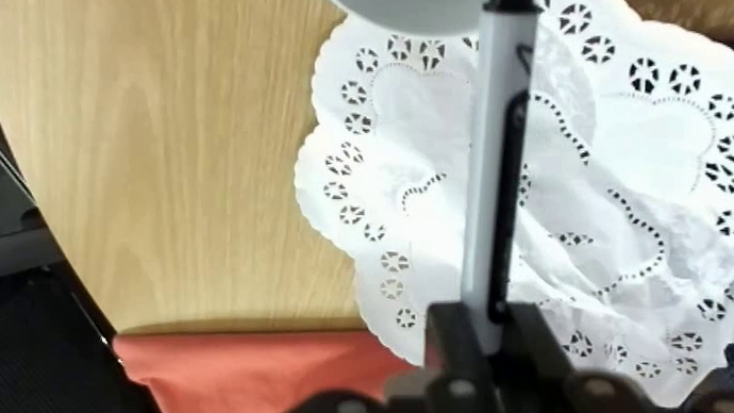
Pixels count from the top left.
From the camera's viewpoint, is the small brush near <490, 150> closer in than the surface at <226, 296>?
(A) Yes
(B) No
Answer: A
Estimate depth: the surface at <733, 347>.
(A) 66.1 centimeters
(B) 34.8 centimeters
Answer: B
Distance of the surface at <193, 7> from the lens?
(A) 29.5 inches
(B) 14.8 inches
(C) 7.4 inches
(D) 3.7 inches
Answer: B
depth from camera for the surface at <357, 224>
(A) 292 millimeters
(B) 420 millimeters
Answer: B
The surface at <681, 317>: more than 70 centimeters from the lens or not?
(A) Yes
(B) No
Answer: B
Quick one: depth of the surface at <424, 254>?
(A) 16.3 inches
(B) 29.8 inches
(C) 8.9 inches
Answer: A
